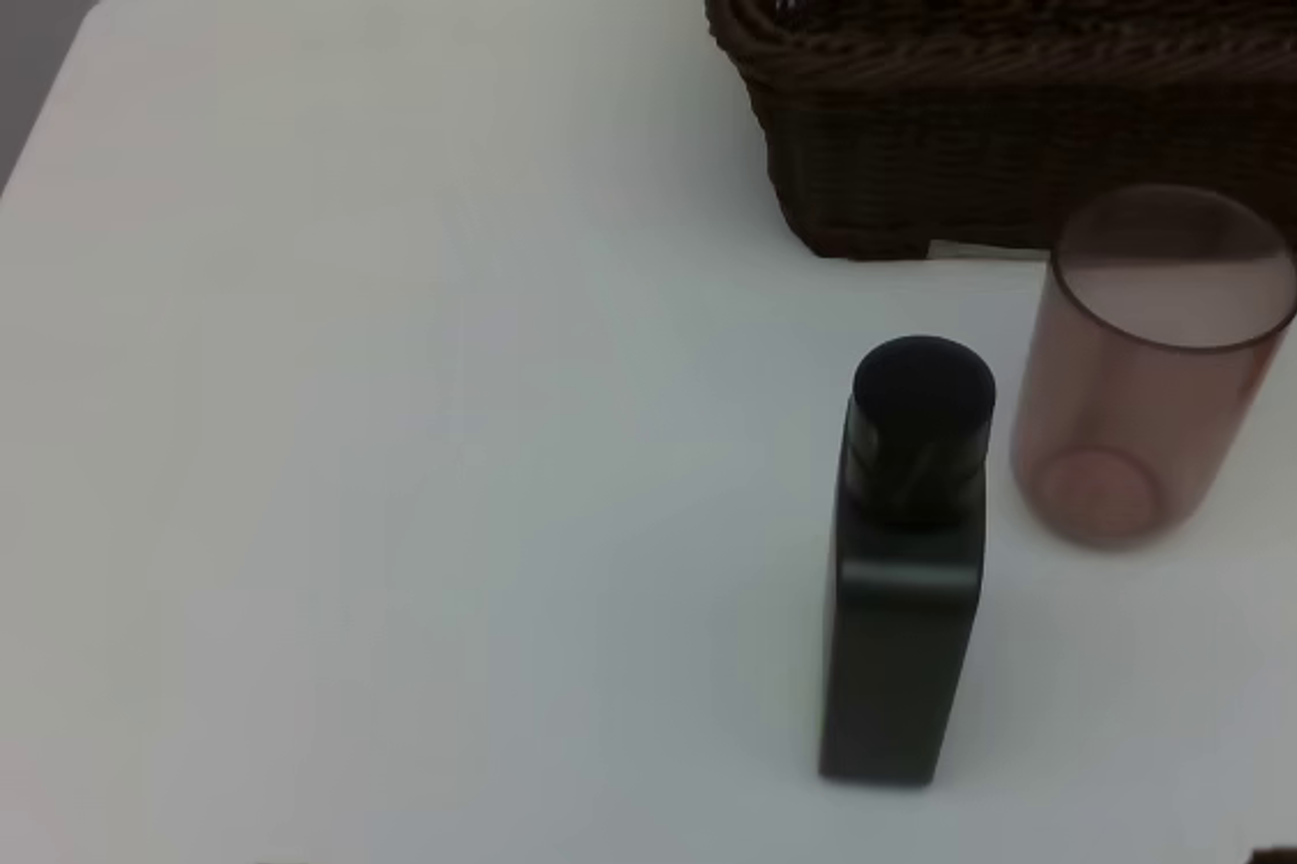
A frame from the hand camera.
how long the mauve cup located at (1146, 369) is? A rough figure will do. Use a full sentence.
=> The longest visible dimension of the mauve cup located at (1146, 369) is 4 inches.
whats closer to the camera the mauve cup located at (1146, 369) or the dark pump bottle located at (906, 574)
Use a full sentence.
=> Between the mauve cup located at (1146, 369) and the dark pump bottle located at (906, 574), the one closer to the camera is the dark pump bottle.
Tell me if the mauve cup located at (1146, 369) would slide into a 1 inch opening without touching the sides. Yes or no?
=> No
